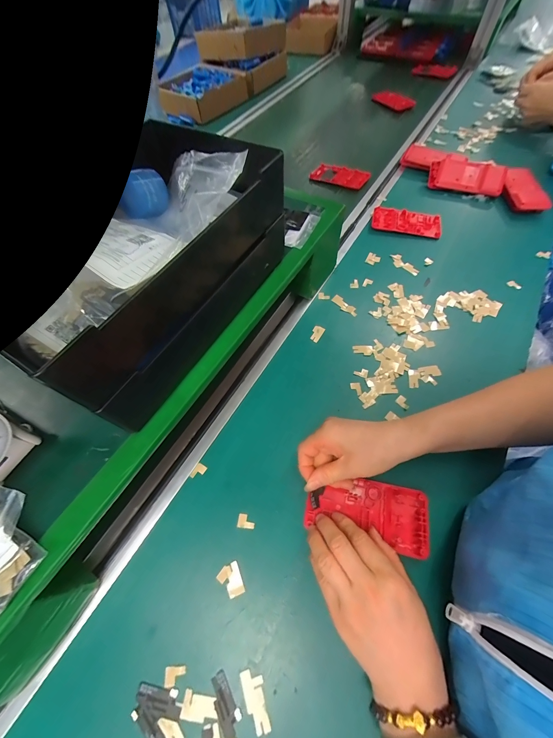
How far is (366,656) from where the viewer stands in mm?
214

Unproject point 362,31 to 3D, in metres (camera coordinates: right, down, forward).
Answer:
(0.324, -1.270, 1.056)

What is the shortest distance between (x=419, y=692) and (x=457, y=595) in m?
0.071

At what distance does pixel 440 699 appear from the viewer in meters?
0.202

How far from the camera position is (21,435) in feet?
0.729

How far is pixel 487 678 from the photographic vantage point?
0.172 metres

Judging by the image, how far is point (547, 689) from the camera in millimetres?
140

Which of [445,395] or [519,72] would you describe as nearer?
[445,395]

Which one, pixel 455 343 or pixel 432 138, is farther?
pixel 432 138

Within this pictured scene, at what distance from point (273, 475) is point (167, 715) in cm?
41.8

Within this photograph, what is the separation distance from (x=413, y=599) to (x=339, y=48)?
1.561 m

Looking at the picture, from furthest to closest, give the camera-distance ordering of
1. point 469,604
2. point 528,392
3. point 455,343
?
point 455,343
point 528,392
point 469,604

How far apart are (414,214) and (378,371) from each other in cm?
34.2

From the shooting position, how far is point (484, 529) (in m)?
0.235

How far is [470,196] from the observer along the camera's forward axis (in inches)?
21.52

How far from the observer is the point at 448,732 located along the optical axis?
0.191 metres

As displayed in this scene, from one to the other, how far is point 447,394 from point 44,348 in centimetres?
41.8

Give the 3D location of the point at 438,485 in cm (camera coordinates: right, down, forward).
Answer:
(18.6, 13.4, 32.3)

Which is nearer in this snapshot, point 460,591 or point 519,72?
point 460,591

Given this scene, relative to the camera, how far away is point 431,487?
323 millimetres

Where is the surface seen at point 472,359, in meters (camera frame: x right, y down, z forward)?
(0.270, -0.013, 0.386)

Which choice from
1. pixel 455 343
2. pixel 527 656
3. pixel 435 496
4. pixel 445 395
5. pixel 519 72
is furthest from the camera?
pixel 519 72

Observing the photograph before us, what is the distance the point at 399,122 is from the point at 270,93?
406 mm
